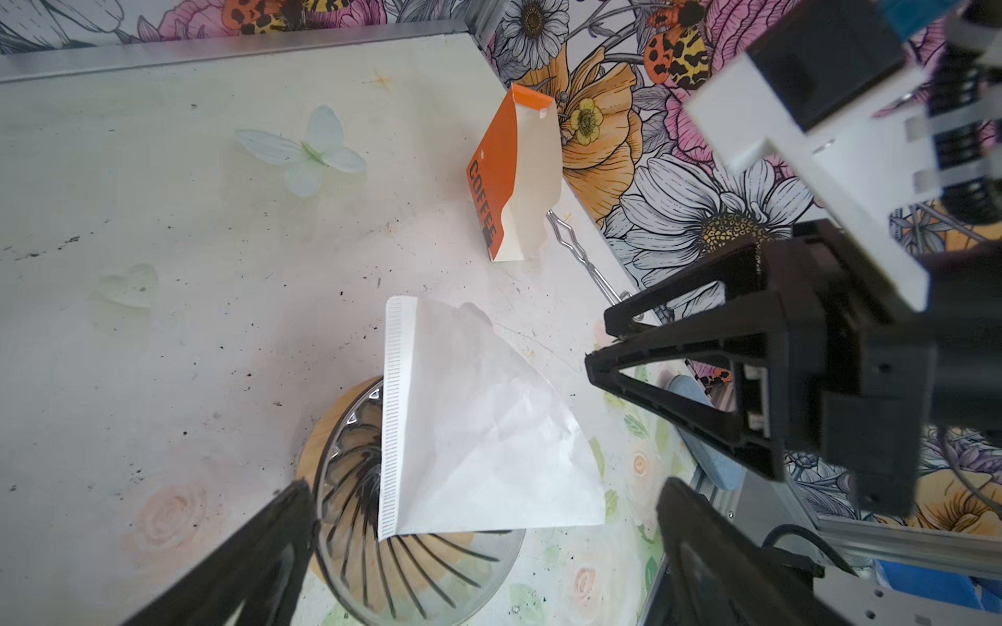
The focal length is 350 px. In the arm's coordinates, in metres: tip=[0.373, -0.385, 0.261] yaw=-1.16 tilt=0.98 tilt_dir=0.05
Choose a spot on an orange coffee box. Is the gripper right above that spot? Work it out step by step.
Orange coffee box: at (509, 173)
Going straight down, the gripper lands at: (398, 489)
Gap right in the image ≈ 0.107 m
Gap up in the image ≈ 0.274 m
Image right, in the arm's axes = (cos(yaw), sin(yaw)) = (cos(-1.16), sin(-1.16)) = (0.399, -0.917)
Image up, in the arm's axes = (-sin(yaw), cos(yaw)) = (0.917, 0.399)
Move = gap right × image right + gap up × image up = 0.107 × (0.399, -0.917) + 0.274 × (0.917, 0.399) = (0.294, 0.011) m
Target = tip + move = (0.373, -0.385) + (0.294, 0.011) = (0.667, -0.374) m
Length of the move = √(0.294² + 0.011²) = 0.294 m
Lined up (within 0.02 m)? 0.294 ≥ 0.02, so no
